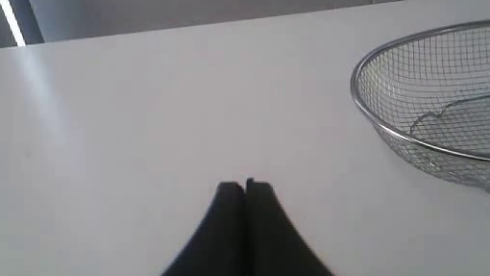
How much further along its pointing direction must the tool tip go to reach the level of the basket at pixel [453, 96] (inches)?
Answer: 13.6 in
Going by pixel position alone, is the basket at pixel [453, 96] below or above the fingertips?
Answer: above
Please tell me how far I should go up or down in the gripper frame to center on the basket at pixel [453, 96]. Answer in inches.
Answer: down: 4.0 in
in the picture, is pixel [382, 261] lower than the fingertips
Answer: yes
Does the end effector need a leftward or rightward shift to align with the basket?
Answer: right
